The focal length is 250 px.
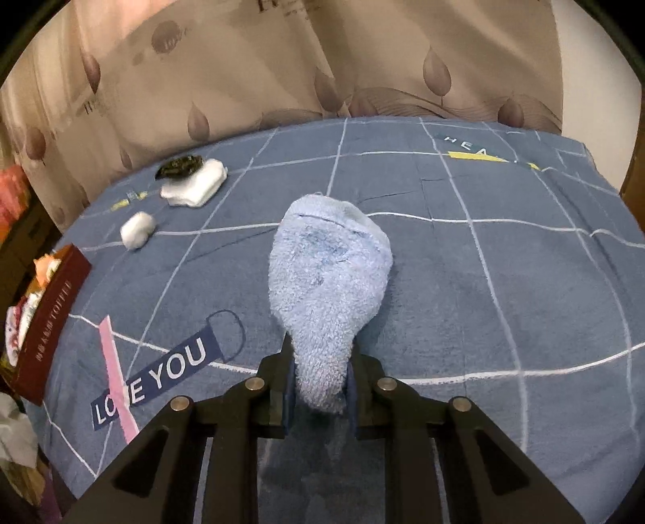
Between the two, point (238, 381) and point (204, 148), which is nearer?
point (238, 381)

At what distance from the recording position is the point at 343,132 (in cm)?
32.0

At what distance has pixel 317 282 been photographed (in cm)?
10.9

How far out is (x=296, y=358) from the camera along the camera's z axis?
0.094 m

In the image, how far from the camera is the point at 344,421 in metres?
0.100

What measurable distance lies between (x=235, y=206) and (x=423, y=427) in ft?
0.810

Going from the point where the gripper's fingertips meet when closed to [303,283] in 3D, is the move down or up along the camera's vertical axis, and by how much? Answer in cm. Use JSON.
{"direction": "up", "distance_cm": 3.2}

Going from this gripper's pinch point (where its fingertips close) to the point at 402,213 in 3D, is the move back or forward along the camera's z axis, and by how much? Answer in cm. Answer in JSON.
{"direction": "forward", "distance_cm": 5.7}

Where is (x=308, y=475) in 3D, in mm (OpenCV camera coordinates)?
(-6, 90, 84)

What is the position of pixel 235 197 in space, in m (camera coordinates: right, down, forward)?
(-0.095, -0.085, 0.254)

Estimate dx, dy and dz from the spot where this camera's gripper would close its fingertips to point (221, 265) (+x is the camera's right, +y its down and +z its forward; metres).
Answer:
(-0.080, -0.043, 0.056)

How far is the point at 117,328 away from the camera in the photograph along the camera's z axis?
163mm

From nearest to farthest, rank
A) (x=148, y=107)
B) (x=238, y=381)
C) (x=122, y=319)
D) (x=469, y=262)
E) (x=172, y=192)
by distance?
1. (x=238, y=381)
2. (x=469, y=262)
3. (x=122, y=319)
4. (x=172, y=192)
5. (x=148, y=107)

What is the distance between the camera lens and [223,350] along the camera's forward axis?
137mm

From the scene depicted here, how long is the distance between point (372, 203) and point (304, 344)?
5.66 inches

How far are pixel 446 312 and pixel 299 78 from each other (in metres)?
0.408

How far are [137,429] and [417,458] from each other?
0.540 ft

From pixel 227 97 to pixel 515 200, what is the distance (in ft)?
1.541

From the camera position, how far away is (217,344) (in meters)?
0.140

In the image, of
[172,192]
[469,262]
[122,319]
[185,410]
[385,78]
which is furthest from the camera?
[385,78]

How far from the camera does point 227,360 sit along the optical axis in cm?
13.2

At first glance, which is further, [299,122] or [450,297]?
[299,122]

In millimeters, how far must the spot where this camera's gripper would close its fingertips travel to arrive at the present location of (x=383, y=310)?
38

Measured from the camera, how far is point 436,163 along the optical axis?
0.229 meters

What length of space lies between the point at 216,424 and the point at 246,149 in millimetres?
390

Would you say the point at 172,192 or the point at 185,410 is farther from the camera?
the point at 172,192

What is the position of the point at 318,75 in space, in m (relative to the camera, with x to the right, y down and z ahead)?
(-0.004, -0.316, 0.301)
